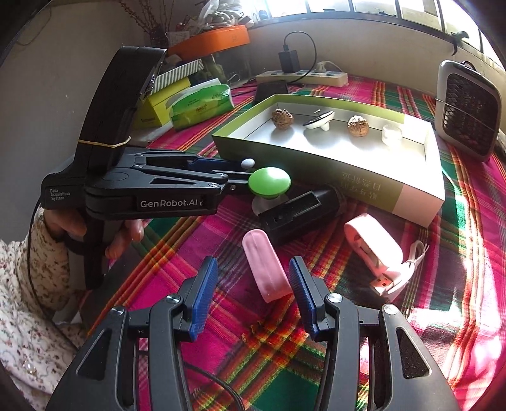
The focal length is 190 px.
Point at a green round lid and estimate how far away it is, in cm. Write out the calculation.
Location: (269, 181)
Edges: (248, 183), (290, 183)
Span in pixels = 290 − 248 = 42 px
True span ≈ 3.3 cm
Depth = focal length × true span / span in pixels = 190 × 3.3 / 42 = 14.9 cm
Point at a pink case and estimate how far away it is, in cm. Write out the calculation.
Location: (268, 271)
Edges: (250, 230), (279, 298)
Span in pixels = √((279 − 250)² + (298 − 230)²) = 74 px
True span ≈ 4.5 cm
Depth = focal length × true span / span in pixels = 190 × 4.5 / 74 = 11.6 cm
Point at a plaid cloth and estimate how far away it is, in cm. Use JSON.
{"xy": [255, 344], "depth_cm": 10.2}
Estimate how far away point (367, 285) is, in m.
0.107
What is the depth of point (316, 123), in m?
0.214
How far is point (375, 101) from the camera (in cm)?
27.0
